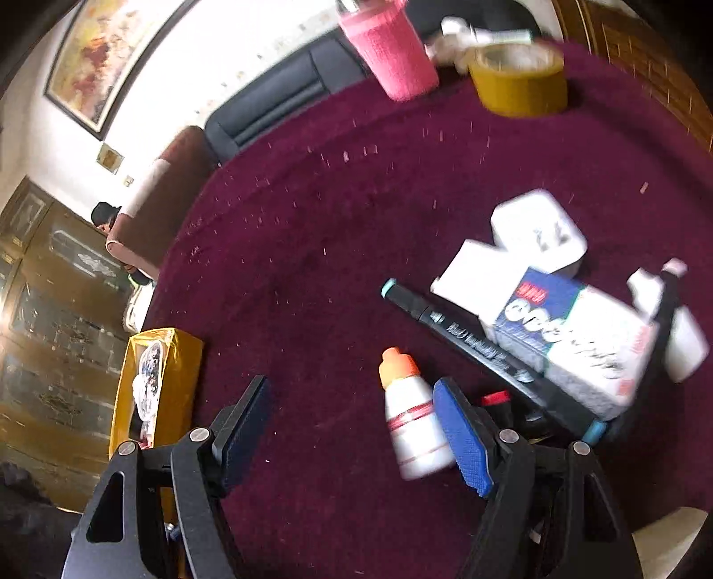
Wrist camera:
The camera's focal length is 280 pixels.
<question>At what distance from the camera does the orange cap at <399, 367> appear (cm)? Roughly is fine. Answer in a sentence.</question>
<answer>Seen from the camera, the orange cap at <399, 367> lies at a depth of 13 centimeters.</answer>
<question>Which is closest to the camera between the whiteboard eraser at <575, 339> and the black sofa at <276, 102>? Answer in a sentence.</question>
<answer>When the whiteboard eraser at <575, 339> and the black sofa at <276, 102> are compared by distance to the camera, the closer is the whiteboard eraser.</answer>
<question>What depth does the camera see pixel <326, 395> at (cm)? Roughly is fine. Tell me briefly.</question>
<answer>Measured from the camera, pixel <326, 395> is 17 centimeters away.</answer>
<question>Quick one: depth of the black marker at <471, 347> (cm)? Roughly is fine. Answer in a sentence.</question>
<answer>The black marker at <471, 347> is at a depth of 12 centimeters.</answer>
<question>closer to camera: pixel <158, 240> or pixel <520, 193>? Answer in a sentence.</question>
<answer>Looking at pixel <158, 240> and pixel <520, 193>, what sits nearer the lens is pixel <520, 193>.</answer>
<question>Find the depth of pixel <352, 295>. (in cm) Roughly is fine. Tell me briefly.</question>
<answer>The distance from the camera to pixel <352, 295> is 19 centimeters.</answer>
